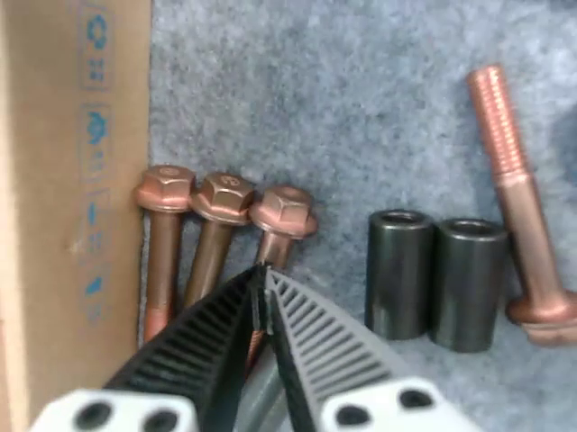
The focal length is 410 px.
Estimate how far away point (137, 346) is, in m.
0.151
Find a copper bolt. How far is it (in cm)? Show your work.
Location: (545, 310)
Edges: (502, 69), (549, 345)
Span in the image = √((549 - 502)² + (345 - 69)²) = 280 px
Actual span ≈ 7.2 cm
Depth = focal length × actual span / span in the image = 410 × 7.2 / 280 = 10.5 cm
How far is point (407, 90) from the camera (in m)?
0.111
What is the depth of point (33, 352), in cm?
9.7
